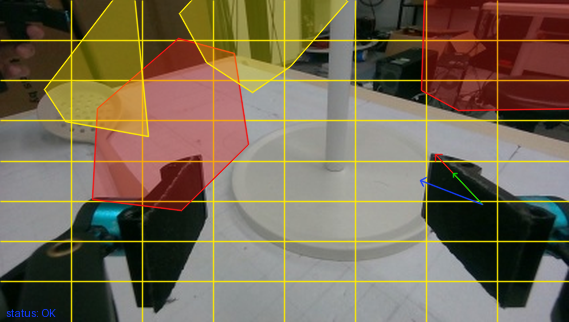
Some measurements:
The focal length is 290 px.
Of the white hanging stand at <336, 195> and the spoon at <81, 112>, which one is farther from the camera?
spoon

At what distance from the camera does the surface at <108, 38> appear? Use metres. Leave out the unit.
1.685

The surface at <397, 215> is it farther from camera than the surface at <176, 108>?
no

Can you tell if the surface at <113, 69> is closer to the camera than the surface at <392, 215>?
no

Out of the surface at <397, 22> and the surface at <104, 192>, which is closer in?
surface at <104, 192>

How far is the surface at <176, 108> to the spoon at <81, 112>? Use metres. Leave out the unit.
0.132

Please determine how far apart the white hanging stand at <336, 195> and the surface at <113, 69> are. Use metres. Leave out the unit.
1.945

